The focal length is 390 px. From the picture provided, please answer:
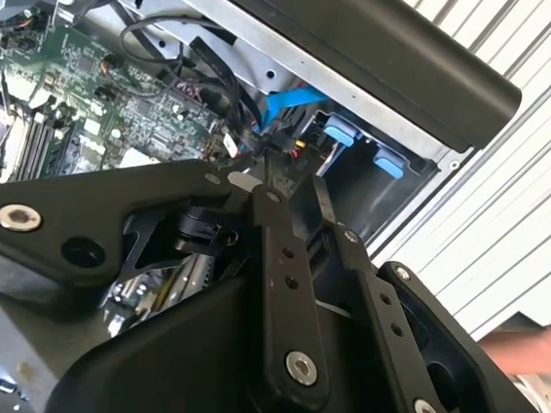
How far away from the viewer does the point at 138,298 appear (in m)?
0.457

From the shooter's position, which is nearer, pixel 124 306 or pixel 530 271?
pixel 530 271

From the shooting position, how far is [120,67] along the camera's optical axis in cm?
32.7

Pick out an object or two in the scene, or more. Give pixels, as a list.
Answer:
- black plug (276, 152)

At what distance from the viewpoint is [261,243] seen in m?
0.098

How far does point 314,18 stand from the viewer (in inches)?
6.25

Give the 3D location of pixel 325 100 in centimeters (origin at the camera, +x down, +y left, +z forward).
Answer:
(-5.4, -2.6, 19.5)

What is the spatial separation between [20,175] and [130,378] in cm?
40.6

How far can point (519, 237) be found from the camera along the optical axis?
1.292 feet

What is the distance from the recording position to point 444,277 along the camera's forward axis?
0.429m

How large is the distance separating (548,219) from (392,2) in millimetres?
328

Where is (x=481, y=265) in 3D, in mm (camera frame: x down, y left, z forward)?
(64, -224, 417)

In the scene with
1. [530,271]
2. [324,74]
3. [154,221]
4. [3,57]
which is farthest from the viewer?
[530,271]

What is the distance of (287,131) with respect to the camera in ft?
0.697

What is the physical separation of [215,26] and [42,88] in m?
0.211

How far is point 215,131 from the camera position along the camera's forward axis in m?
0.349

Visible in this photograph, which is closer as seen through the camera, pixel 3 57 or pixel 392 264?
pixel 392 264

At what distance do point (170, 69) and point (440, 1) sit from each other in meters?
0.222
